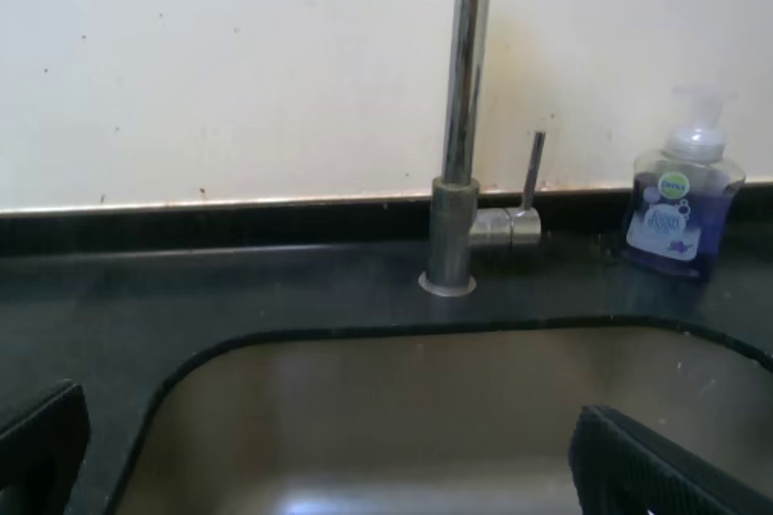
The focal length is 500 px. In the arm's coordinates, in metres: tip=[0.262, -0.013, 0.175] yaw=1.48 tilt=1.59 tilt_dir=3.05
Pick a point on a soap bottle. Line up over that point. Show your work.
Soap bottle: pixel (675, 194)
Spot straight below the gripper: below the image
Gap right in the image ≈ 0.265 m
Gap up in the image ≈ 0.304 m
Image right, in the arm's axes = (cos(yaw), sin(yaw)) = (cos(1.48), sin(1.48)) = (0.091, 0.996)
Image up, in the arm's axes = (-sin(yaw), cos(yaw)) = (-0.996, 0.091)
Move = gap right × image right + gap up × image up = 0.265 × (0.091, 0.996) + 0.304 × (-0.996, 0.091) = (-0.279, 0.292) m
New position = tip + move = (0.262, -0.013) + (-0.279, 0.292) = (-0.017, 0.279) m
Distance to move = √((-0.279)² + 0.292²) = 0.404 m
Lined up already (within 0.02 m)? 0.404 ≥ 0.02, so no
